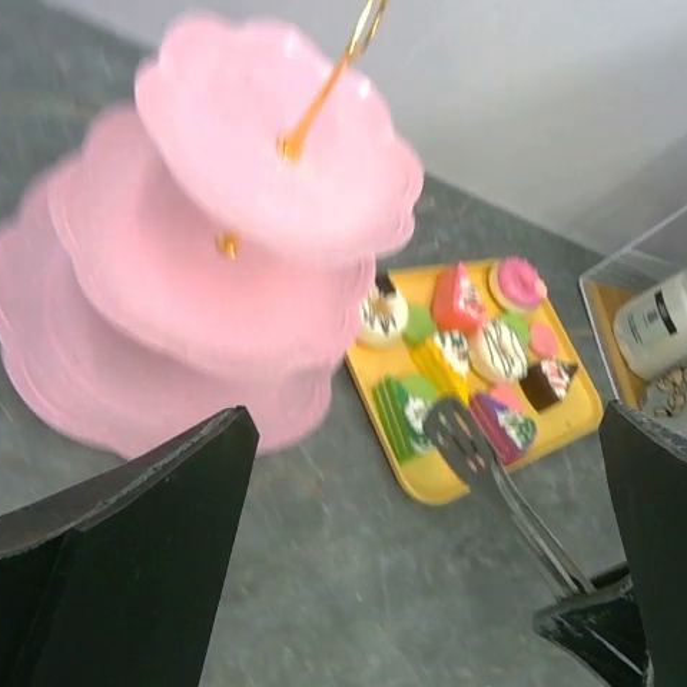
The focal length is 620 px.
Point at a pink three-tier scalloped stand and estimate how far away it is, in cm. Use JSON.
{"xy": [158, 332], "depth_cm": 34.3}
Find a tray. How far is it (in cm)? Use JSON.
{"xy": [570, 421], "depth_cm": 68.5}
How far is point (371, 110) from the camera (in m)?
0.37
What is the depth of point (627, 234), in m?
0.88
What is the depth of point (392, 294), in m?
0.57
